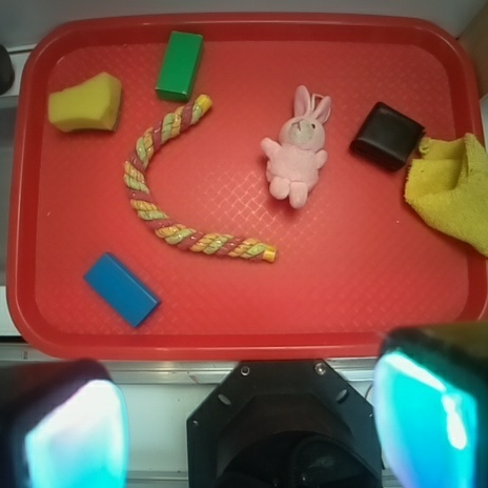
* **the blue block at (115, 283) breadth:** 3.0 cm
* **real length of the blue block at (115, 283):** 5.9 cm
* **distance the blue block at (115, 283) to the tray at (360, 270):** 20.1 cm
* **distance camera to the tray at (360, 270):** 29.0 cm
